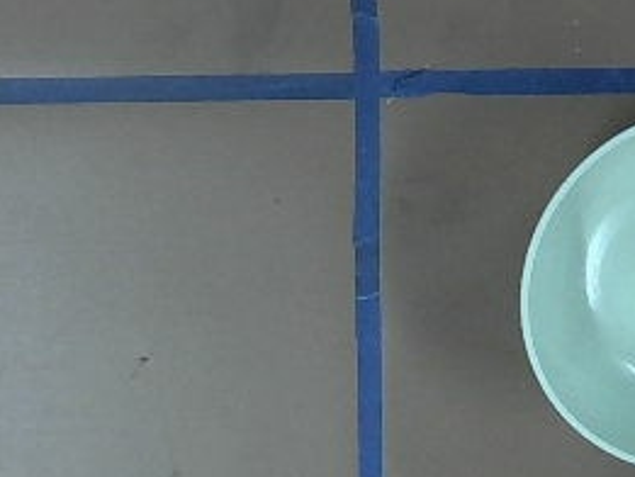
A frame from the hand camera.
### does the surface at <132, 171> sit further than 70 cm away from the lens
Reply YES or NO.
NO.

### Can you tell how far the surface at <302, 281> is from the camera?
46.5 cm.

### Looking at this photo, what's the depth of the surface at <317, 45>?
45.2 cm.

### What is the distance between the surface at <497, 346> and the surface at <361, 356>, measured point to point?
5.7 cm.

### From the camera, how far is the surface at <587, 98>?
45.0 cm.

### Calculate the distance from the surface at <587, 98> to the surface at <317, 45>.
10.9 cm.

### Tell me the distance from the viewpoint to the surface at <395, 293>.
46.4 cm.

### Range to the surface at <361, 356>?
46.8 cm.

